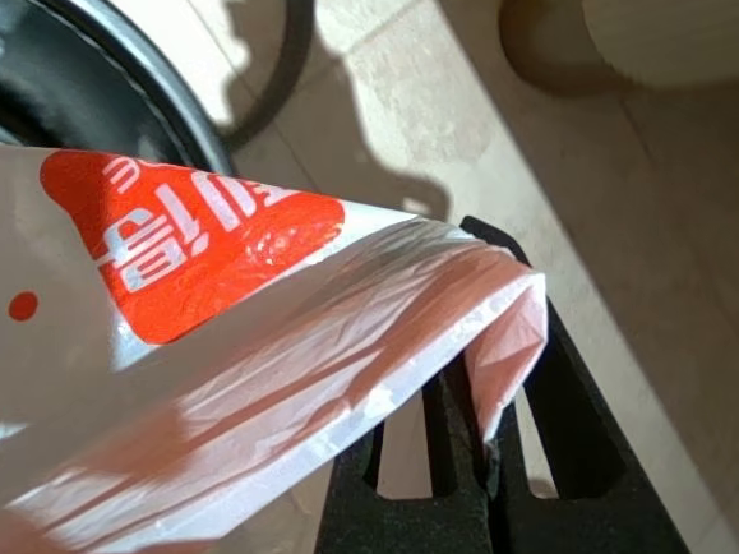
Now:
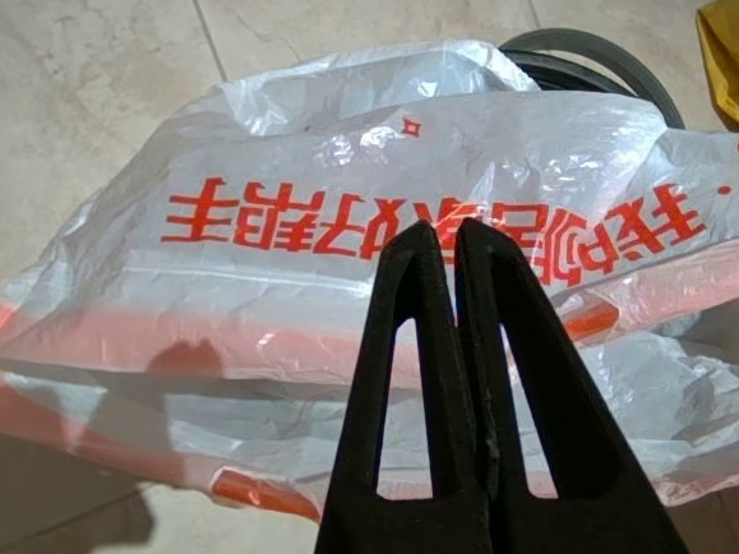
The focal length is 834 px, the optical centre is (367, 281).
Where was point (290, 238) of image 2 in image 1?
out of view
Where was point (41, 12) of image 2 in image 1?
out of view
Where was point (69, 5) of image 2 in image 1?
out of view
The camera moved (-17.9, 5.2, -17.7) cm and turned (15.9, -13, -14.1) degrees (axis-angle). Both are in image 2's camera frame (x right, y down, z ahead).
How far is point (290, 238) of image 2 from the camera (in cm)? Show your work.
Match in image 1: out of view, so can't triangulate
Estimated depth: about 26.6 cm
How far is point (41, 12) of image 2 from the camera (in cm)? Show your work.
Match in image 1: out of view, so can't triangulate
Estimated depth: about 65.5 cm
